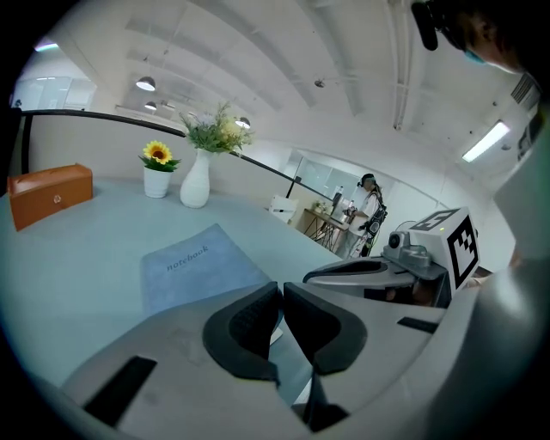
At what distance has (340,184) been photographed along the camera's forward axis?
157.07 inches

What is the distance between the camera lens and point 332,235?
297.8cm

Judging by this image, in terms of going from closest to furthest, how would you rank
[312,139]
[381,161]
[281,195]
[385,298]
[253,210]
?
[385,298]
[253,210]
[281,195]
[381,161]
[312,139]

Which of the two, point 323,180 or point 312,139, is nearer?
point 312,139

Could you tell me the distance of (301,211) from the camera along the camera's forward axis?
1694 mm

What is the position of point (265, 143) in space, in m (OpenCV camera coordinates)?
(-0.453, -2.836, 4.454)

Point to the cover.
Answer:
(198, 266)

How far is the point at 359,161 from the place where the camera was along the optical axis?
2795 millimetres

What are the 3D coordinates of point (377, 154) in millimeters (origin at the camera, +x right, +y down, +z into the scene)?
(2439, -1599, 2519)

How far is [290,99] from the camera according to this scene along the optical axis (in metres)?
3.282

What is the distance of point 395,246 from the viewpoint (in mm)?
125

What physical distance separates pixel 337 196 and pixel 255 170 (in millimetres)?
2847

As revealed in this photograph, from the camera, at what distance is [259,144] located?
4655 millimetres

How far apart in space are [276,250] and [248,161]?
662 millimetres

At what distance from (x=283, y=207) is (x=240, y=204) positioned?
0.441 m

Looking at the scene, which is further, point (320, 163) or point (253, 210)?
point (320, 163)

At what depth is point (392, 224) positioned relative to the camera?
2413 mm

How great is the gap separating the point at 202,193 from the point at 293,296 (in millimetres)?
451
